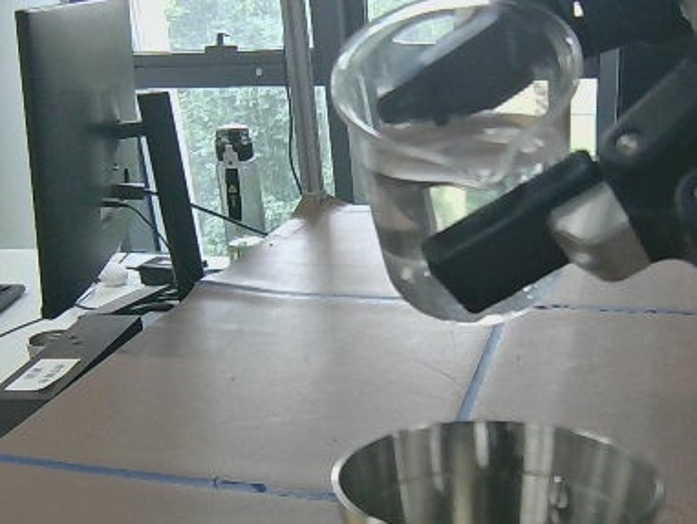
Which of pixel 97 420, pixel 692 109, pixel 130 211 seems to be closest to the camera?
pixel 692 109

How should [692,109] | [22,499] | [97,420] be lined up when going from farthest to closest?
[97,420]
[22,499]
[692,109]

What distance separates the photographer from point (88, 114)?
105.4 centimetres

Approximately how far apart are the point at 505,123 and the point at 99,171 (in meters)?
0.98

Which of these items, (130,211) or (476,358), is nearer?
(476,358)

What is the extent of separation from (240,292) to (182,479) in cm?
42.2

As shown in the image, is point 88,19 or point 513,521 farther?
point 88,19

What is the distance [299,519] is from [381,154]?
49.4 cm

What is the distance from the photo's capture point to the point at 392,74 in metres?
0.19

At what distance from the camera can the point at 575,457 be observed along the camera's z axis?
0.19 meters

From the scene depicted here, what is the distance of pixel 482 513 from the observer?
0.623 ft

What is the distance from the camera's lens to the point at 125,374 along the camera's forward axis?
34.98 inches

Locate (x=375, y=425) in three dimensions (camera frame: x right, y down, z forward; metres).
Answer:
(0.024, 0.144, 0.743)

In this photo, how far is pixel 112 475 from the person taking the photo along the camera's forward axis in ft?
2.32

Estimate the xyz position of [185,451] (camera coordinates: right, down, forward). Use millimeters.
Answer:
(-139, 162, 732)

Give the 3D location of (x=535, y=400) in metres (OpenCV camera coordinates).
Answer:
(0.171, 0.126, 0.762)

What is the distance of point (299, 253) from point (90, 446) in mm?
522

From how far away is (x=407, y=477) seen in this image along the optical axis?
190mm

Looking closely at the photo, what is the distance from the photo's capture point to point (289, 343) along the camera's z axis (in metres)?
0.93

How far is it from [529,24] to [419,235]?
5.0cm

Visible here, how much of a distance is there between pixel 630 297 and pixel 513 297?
2.800 ft

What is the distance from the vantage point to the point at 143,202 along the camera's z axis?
126.3 centimetres
